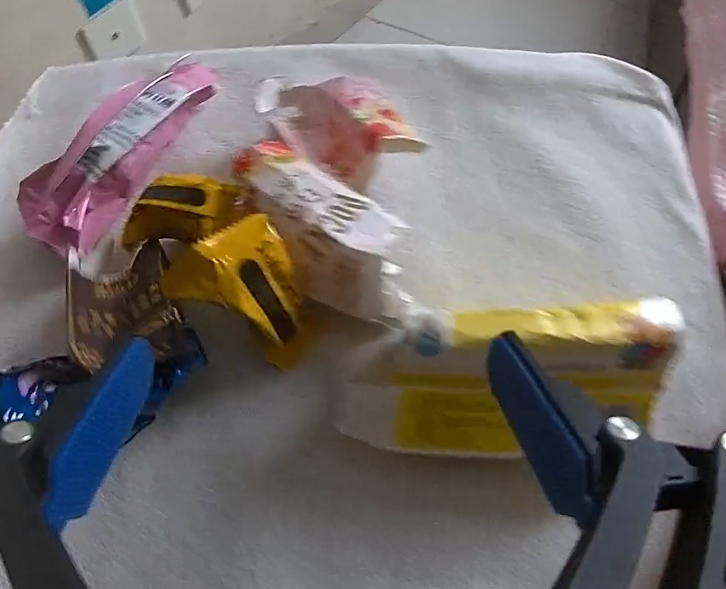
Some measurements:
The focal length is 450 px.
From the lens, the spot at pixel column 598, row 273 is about 22.0 cm away.
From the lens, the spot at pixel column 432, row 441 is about 17.3 cm away.
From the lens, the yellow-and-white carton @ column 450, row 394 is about 17.1 cm away.
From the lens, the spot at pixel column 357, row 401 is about 18.0 cm away.
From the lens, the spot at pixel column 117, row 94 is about 21.8 cm away.
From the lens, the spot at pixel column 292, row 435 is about 19.6 cm away.
